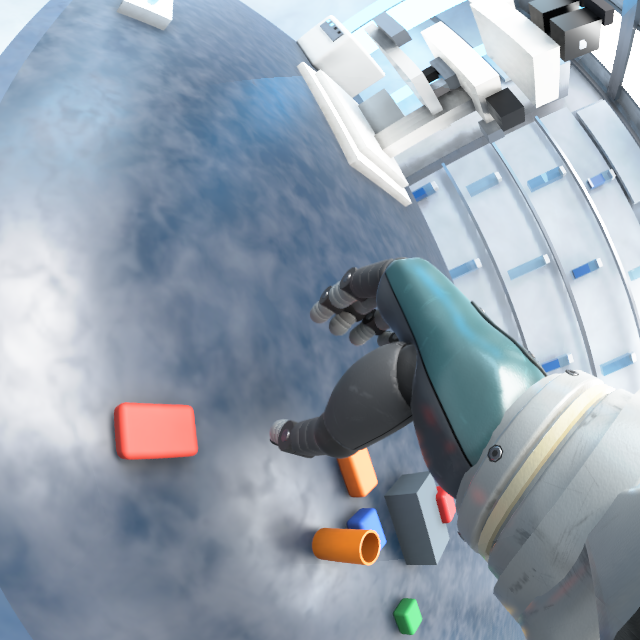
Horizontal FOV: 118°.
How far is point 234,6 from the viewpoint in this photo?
662 mm

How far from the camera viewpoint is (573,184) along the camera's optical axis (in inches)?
64.08

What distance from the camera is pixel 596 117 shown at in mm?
1359

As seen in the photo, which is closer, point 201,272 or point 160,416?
point 160,416

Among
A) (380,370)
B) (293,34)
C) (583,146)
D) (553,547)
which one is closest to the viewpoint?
(553,547)

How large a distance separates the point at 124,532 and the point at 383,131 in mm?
1105

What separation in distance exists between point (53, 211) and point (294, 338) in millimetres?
254

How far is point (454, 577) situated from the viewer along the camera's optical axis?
404 millimetres

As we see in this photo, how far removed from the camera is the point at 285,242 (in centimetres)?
37.3

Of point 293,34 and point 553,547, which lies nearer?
point 553,547

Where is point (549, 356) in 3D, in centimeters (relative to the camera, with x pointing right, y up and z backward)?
(169.0, -26.9, -184.5)

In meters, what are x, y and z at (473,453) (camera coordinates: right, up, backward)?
(0.037, -0.032, -0.063)

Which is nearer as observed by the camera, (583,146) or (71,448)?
(71,448)

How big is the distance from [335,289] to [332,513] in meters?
0.222

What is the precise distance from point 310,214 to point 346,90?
1159 mm

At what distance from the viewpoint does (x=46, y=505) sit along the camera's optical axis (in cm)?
10.2

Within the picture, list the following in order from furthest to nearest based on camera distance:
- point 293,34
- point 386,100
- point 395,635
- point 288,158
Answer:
point 293,34, point 386,100, point 288,158, point 395,635

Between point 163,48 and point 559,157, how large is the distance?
262.2 cm

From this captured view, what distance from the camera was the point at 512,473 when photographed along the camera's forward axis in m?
0.052

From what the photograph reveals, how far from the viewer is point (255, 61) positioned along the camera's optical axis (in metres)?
0.554

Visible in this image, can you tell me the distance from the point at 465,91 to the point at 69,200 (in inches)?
40.59

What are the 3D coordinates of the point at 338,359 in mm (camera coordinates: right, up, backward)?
(22, -47, -370)

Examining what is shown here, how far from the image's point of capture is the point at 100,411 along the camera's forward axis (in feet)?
0.500
